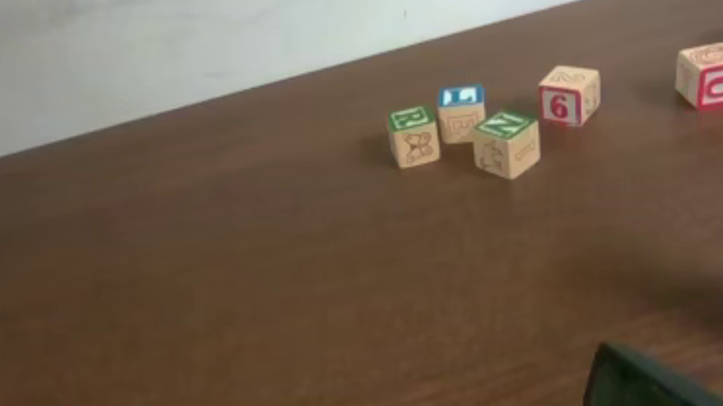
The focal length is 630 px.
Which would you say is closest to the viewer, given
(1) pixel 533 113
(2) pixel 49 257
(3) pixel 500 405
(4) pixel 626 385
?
(4) pixel 626 385

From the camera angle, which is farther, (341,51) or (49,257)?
(341,51)

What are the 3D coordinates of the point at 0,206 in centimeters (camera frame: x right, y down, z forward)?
(-31.3, 0.4, 51.5)

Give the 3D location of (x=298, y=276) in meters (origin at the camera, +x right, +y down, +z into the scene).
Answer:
(-0.039, 0.043, 0.378)

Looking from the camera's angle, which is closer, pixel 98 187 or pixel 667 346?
pixel 667 346

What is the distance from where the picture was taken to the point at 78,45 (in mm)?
558

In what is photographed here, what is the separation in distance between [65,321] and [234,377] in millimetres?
133

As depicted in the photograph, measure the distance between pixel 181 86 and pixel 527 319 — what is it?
0.414 metres

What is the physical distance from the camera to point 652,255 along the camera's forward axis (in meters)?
0.346

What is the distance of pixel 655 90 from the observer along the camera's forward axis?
477mm

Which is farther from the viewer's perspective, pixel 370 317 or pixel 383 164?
pixel 383 164

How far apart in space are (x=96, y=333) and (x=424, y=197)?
22.2cm

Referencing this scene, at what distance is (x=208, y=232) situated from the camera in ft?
1.414

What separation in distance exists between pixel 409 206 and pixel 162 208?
18.7cm

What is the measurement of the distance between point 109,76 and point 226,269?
0.959 ft

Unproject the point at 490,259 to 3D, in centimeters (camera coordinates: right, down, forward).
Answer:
(7.0, 3.0, 36.4)

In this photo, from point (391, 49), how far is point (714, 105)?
11.28 inches

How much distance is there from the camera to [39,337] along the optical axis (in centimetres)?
37.2

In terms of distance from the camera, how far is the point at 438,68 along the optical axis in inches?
22.54

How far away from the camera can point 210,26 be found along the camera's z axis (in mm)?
575

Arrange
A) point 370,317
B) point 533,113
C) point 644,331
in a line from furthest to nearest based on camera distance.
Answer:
point 533,113 → point 370,317 → point 644,331

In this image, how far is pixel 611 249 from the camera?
0.355m

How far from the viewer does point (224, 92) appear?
2.013 ft
